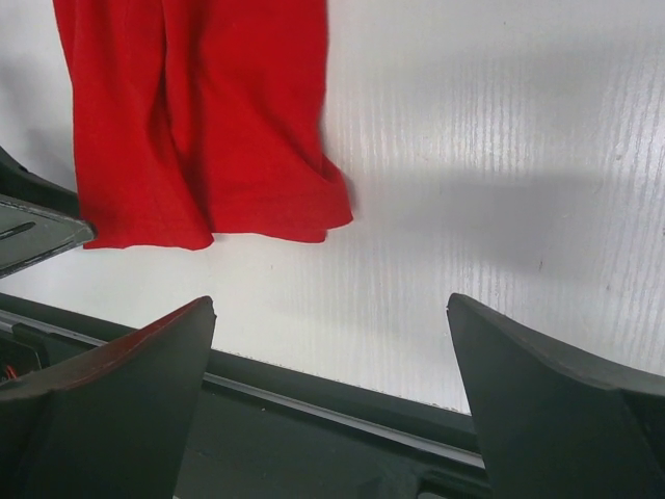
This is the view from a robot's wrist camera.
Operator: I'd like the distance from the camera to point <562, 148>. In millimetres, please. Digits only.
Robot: 166
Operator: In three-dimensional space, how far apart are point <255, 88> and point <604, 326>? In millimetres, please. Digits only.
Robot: 204
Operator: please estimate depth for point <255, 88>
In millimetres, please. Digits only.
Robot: 214
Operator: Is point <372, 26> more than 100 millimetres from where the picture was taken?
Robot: Yes
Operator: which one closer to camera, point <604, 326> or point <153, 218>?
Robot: point <604, 326>
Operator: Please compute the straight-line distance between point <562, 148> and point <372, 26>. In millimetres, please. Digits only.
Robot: 102
